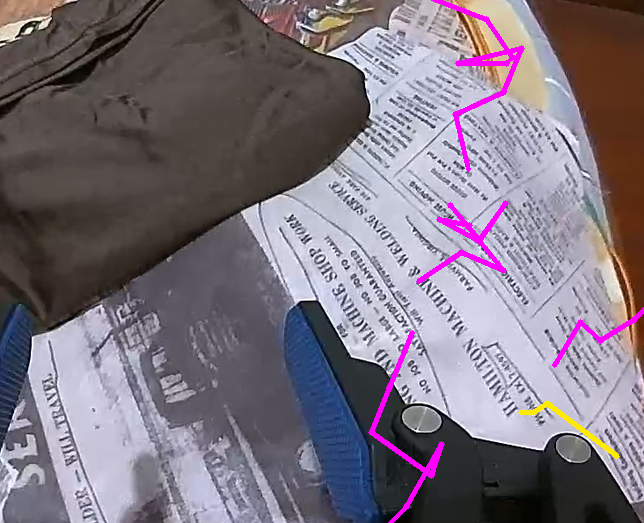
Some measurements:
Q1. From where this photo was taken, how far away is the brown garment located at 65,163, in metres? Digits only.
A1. 0.217

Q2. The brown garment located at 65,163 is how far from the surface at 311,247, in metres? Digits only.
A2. 0.114

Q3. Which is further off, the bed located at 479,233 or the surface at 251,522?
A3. bed located at 479,233

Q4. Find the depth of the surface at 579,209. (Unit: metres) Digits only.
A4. 0.241

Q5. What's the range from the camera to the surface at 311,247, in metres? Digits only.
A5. 0.216

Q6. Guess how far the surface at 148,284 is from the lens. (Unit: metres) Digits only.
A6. 0.216

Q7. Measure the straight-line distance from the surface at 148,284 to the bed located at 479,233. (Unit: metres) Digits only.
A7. 0.137

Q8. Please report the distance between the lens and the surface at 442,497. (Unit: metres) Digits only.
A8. 0.070

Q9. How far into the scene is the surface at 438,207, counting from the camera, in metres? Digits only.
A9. 0.225

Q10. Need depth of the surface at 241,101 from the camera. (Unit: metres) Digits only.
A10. 0.237

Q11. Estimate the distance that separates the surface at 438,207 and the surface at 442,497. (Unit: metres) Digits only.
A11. 0.166

